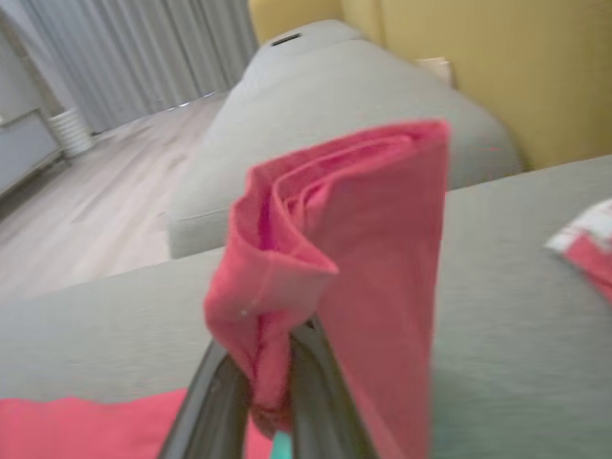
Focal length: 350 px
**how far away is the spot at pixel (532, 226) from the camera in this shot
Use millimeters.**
Approximately 271 millimeters.

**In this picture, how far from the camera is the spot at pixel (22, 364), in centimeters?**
Depth: 27.2 centimeters.

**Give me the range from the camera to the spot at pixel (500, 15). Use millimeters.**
Close to 541 millimeters.

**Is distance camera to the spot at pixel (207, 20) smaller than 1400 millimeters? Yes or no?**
no

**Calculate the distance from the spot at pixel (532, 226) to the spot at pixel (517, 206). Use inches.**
My estimate is 1.4 inches.

